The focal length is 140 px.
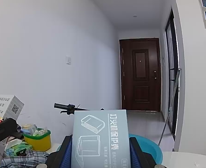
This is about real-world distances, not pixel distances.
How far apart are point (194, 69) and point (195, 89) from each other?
0.23 metres

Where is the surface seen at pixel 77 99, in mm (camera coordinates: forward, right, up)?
(1718, -313, -180)

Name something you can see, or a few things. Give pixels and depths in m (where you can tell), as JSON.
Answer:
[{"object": "grey lighter-case box", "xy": [102, 145], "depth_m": 0.103}, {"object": "blue basin", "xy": [148, 150]}]

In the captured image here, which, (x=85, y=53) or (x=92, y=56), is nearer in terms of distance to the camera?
(x=85, y=53)

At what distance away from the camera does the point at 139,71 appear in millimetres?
4137

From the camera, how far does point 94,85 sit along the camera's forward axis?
7.435ft

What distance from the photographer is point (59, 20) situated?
135.3 cm

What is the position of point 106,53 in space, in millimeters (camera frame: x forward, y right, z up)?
(2955, 86, 632)

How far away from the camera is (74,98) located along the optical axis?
5.366 feet

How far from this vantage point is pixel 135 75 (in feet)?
13.74

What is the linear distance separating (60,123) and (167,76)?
8.935 feet

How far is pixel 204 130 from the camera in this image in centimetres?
131.9

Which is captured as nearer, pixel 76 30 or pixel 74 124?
pixel 74 124

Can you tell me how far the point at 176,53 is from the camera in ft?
7.41

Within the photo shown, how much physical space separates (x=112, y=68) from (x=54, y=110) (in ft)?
7.51

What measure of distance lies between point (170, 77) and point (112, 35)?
5.634 ft

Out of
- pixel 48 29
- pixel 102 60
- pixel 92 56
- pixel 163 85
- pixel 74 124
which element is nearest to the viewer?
pixel 74 124

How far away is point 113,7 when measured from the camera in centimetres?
259.8
